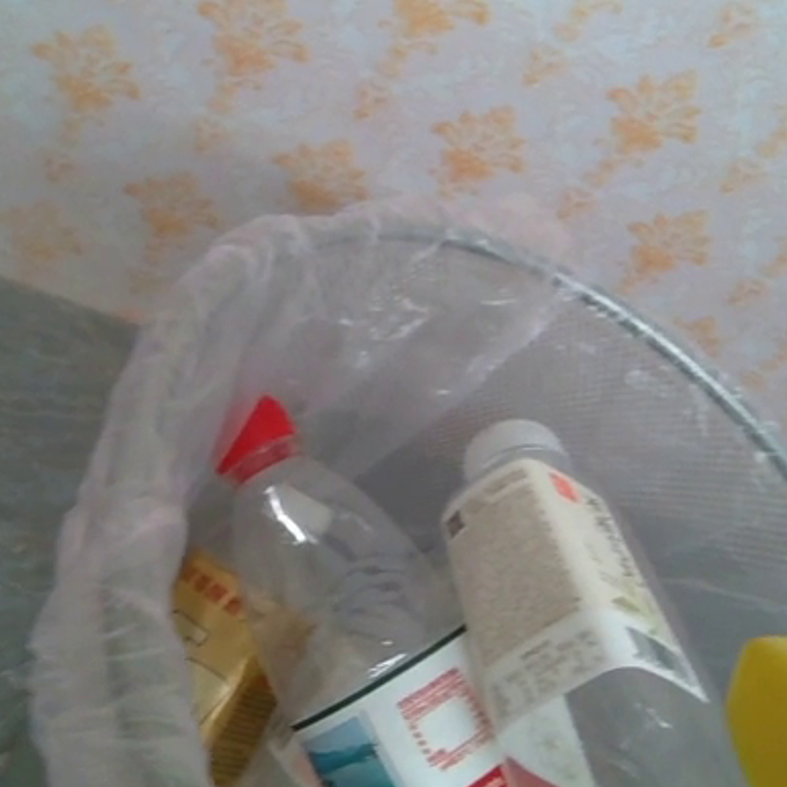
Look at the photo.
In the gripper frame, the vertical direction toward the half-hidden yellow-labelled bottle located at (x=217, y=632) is down.
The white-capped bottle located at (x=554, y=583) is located 15.4 cm from the end effector's fingertips.
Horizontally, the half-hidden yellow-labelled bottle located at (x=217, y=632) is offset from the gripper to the left.
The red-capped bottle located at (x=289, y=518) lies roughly 17.2 cm from the fingertips.
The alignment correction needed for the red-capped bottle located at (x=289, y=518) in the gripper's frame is 1.3 cm left and 8.5 cm down.
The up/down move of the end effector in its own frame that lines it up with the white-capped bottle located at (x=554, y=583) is 8.2 cm down.
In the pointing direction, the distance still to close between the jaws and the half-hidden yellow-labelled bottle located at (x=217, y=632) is 18.4 cm.
